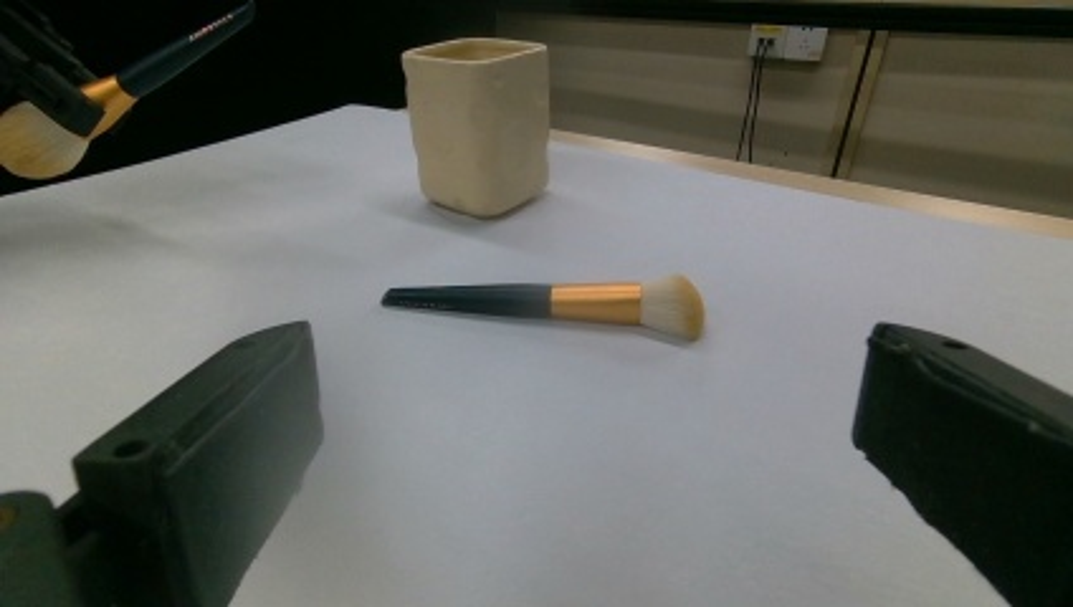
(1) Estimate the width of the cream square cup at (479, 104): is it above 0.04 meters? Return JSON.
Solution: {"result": true}
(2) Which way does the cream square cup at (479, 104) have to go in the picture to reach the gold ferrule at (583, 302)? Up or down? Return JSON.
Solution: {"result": "down"}
